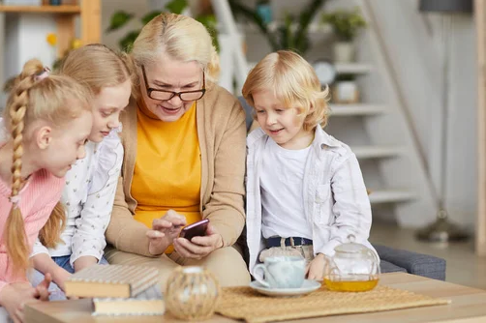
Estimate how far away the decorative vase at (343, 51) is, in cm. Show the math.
Endpoints: (332, 52), (355, 52)
Real size ~ 16.3 cm
Size in pixels = 355 - 332 = 23 px
Focal length ~ 880 px
Depth = focal length * real size / size in pixels = 880 * 16.3 / 23 = 623.7 cm
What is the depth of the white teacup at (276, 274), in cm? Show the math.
Endpoints: (253, 272), (306, 272)
Real size ~ 11.8 cm
Size in pixels = 306 - 253 = 53 px
Depth = focal length * real size / size in pixels = 880 * 11.8 / 53 = 195.9 cm
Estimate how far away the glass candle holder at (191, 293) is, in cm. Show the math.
Endpoints: (163, 293), (219, 293)
Real size ~ 10.9 cm
Size in pixels = 219 - 163 = 56 px
Depth = focal length * real size / size in pixels = 880 * 10.9 / 56 = 171.3 cm
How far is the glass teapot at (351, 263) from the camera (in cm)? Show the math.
Endpoints: (324, 269), (380, 269)
Real size ~ 12.9 cm
Size in pixels = 380 - 324 = 56 px
Depth = focal length * real size / size in pixels = 880 * 12.9 / 56 = 202.7 cm
